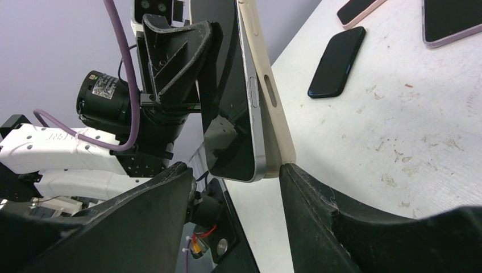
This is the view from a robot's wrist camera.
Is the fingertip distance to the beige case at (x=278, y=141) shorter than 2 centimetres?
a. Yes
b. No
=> b
